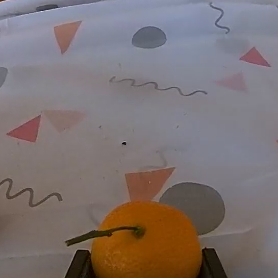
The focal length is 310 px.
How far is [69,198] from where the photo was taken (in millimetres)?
148

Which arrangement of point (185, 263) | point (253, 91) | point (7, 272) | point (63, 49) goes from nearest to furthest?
point (185, 263)
point (7, 272)
point (253, 91)
point (63, 49)

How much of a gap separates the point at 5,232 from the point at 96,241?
0.190 feet

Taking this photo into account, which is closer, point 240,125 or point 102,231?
point 102,231

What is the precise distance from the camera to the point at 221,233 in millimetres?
125

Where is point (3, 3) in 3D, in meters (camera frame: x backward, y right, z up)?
(-0.363, -0.179, 0.184)

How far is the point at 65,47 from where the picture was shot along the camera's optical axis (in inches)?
10.24

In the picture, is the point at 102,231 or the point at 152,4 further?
the point at 152,4

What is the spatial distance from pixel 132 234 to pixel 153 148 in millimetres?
75

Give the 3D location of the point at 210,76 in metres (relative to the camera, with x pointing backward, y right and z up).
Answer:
(-0.219, 0.051, 0.046)

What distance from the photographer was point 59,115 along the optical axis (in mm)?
201

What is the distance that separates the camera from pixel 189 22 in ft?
0.845

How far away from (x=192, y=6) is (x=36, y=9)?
0.220 meters

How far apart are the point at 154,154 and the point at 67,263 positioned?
0.240 ft

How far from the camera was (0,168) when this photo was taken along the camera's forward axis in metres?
0.170

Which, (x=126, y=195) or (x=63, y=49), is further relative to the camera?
(x=63, y=49)

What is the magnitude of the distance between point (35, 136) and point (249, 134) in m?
0.128

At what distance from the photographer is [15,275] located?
117 mm

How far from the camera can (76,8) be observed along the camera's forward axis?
0.342m

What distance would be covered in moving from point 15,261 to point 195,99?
0.142 meters

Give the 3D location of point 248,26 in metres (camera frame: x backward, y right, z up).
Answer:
(-0.255, 0.095, 0.102)

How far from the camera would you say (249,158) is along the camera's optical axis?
0.514 ft

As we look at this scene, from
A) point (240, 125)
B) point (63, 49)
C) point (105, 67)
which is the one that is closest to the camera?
point (240, 125)
